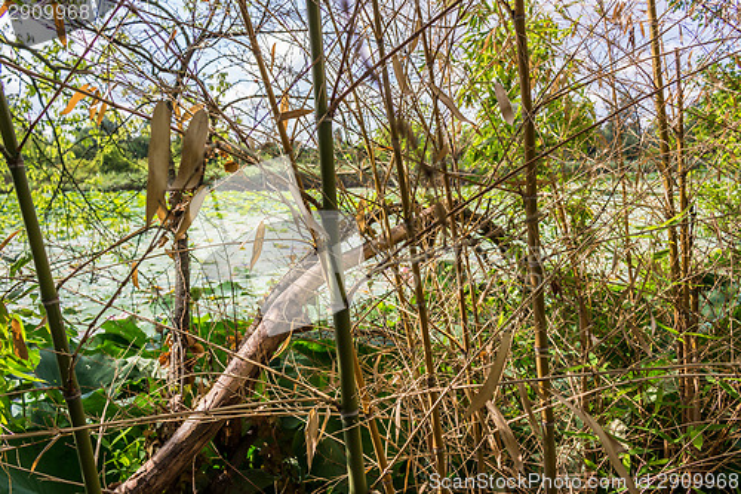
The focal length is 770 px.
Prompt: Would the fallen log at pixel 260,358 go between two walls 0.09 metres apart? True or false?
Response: false

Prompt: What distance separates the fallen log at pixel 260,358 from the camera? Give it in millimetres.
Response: Around 3978 millimetres.

